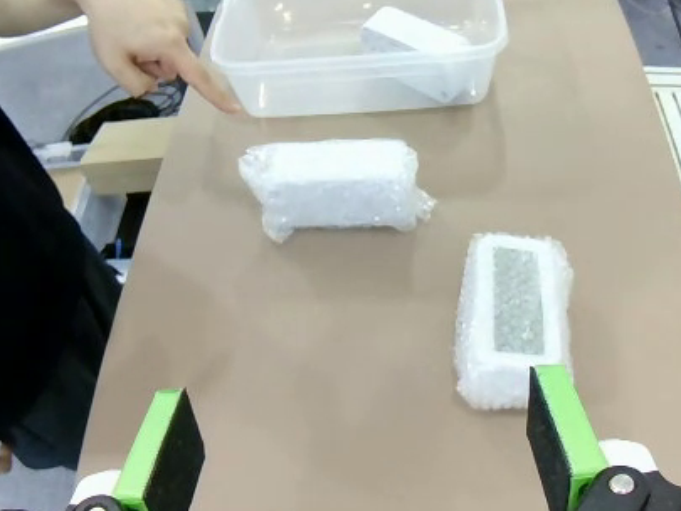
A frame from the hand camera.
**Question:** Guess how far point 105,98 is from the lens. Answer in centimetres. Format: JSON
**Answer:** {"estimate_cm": 221.1}

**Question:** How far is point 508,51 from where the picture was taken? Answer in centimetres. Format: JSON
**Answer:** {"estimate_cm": 73.7}

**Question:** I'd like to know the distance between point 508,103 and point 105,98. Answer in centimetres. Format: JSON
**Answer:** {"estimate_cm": 193.6}

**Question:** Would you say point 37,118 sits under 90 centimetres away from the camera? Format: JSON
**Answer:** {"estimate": false}

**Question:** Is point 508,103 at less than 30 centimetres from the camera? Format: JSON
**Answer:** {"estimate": false}

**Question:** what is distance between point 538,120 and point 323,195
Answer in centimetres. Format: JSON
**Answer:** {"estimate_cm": 28.1}

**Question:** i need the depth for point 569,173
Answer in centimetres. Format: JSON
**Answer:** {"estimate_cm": 62.4}

